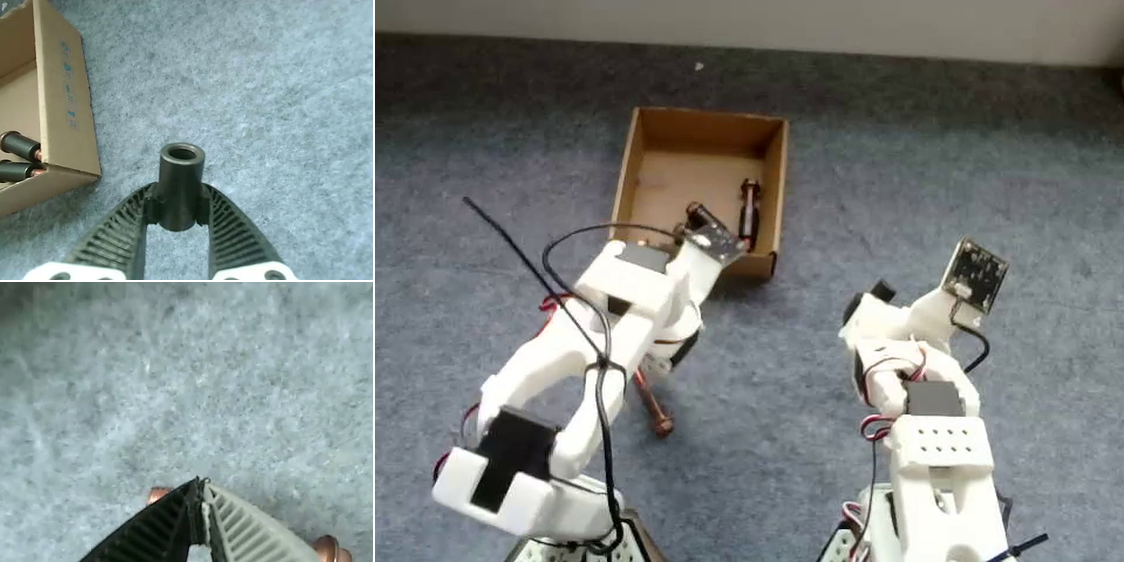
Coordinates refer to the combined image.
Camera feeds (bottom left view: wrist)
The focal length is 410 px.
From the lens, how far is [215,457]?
0.134 m

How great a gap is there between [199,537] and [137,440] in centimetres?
3.6

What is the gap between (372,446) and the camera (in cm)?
12.7

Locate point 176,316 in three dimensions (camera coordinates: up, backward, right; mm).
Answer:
(28, -112, -3)

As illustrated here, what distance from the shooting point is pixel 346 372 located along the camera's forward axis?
115 mm

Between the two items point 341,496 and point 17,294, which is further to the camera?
point 341,496

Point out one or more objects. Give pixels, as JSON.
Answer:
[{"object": "bolt", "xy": [332, 557]}]

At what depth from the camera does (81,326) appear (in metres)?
0.116

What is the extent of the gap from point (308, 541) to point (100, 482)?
0.255 feet

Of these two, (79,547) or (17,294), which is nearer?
(17,294)

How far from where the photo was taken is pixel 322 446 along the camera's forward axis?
128 mm

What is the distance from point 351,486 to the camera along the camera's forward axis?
13.5cm

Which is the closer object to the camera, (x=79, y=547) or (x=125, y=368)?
(x=125, y=368)

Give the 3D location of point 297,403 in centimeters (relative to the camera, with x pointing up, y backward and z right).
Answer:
(0.6, -12.1, 3.3)

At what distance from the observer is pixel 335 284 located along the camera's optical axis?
103 millimetres

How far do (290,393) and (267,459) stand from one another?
0.024 m

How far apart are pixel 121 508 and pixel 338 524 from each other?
0.257 ft

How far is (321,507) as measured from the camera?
0.460 feet
